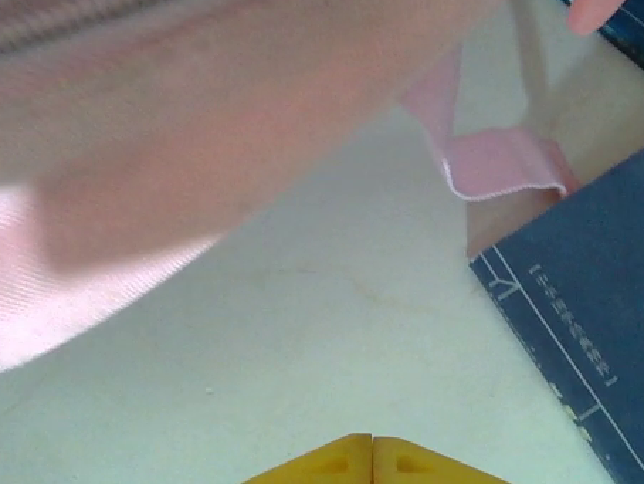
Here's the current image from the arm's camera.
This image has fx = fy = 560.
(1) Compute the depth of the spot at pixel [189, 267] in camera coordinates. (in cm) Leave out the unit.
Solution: 20.1
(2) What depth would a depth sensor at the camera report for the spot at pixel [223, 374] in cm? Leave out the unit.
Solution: 19.0
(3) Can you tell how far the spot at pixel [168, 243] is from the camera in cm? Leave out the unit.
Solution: 14.4
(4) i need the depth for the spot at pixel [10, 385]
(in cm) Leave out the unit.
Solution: 18.7
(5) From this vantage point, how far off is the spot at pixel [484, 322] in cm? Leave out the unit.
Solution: 19.8
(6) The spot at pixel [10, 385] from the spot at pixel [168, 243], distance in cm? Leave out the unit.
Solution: 8.8
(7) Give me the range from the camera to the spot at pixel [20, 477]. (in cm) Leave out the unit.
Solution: 17.8
